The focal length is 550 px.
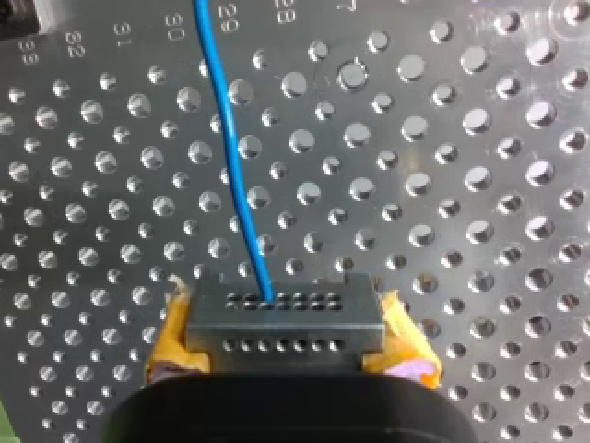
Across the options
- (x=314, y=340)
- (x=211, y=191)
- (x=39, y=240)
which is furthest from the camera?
(x=39, y=240)

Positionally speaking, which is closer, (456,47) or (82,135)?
(456,47)

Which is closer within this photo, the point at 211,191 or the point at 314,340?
the point at 314,340

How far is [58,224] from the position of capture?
0.770ft

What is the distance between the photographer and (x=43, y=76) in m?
0.212

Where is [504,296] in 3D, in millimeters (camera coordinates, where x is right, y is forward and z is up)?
(79, 212, -28)

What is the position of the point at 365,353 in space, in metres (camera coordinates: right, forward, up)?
(0.015, 0.120, -0.029)

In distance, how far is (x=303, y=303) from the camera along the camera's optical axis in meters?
0.125

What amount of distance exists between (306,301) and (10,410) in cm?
22.9

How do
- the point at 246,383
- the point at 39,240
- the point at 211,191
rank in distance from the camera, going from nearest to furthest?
the point at 246,383 → the point at 211,191 → the point at 39,240

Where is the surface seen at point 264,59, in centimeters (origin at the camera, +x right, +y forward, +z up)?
(-1.1, 19.7, 5.7)

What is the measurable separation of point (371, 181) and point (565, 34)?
0.076 m

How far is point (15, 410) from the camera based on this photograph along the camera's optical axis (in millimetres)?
280

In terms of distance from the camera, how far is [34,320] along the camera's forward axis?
25.6 cm

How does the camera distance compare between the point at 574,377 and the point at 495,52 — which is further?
the point at 574,377

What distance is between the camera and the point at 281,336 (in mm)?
119

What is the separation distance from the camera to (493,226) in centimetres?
20.3

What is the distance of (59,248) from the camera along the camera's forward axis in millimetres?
239

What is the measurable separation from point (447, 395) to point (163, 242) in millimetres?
134

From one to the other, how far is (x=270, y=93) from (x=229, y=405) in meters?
0.136

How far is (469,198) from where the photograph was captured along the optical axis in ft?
0.660

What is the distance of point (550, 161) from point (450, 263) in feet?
0.162

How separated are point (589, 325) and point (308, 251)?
0.108 meters
